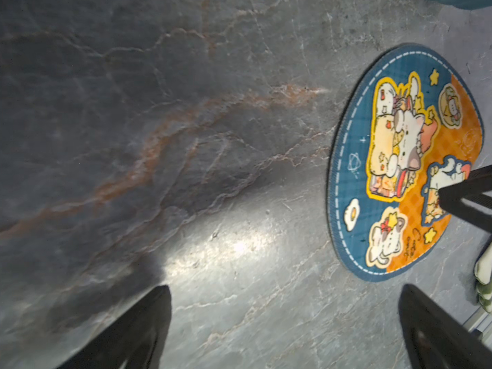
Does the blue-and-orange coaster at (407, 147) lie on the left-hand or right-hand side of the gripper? right
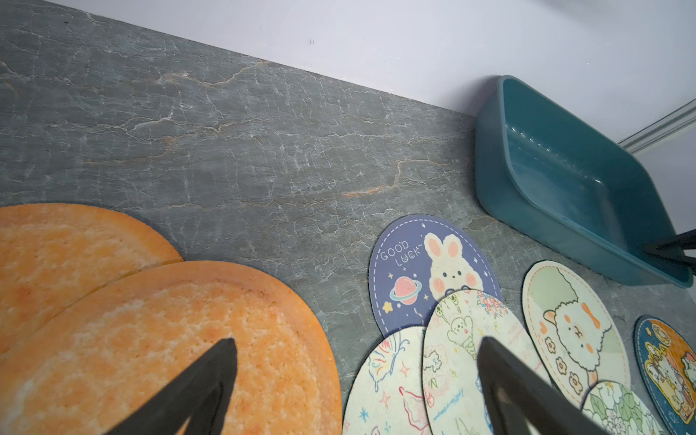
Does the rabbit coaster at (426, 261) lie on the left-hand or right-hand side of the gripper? right
